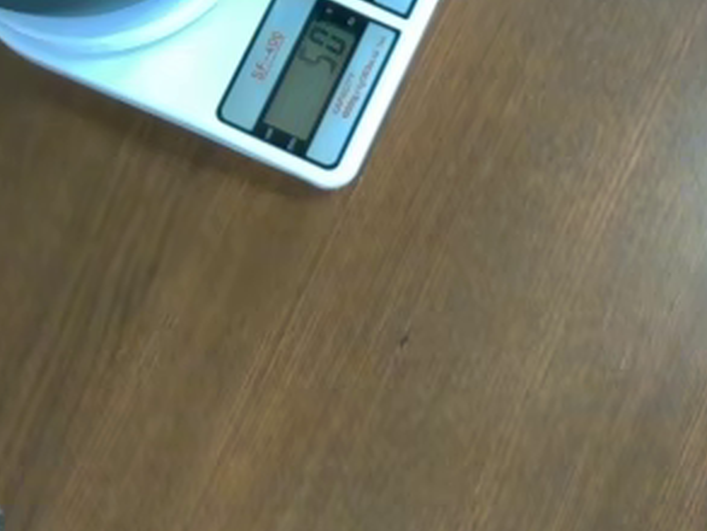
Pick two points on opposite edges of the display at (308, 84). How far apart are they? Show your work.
Real size ≈ 5.0 cm
Endpoints: (285, 131), (337, 27)
Size in the image = √((337 − 285)² + (131 − 27)²) = 116 px
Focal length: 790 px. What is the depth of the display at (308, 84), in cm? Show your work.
Distance from the camera = focal length × real size ÷ size in the image = 790 × 5.0 ÷ 116 = 34.1 cm
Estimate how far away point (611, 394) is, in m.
0.32
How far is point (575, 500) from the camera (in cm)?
31.3
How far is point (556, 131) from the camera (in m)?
0.34
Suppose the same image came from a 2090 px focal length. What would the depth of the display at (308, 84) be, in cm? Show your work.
Distance from the camera = focal length × real size ÷ size in the image = 2090 × 5.0 ÷ 116 = 90.1 cm
